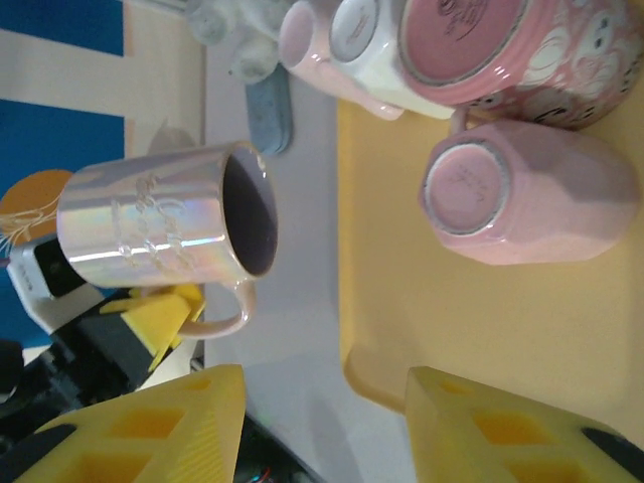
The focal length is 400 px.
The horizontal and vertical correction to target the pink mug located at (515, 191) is 84 mm to the right and 14 mm up.
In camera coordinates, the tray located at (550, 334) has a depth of 265 mm.
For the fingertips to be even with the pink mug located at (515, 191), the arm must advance 97 mm.
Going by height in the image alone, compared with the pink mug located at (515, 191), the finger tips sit lower.
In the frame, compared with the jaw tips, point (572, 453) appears lower.
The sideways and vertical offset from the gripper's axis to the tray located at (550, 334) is 153 mm to the right and 103 mm down.
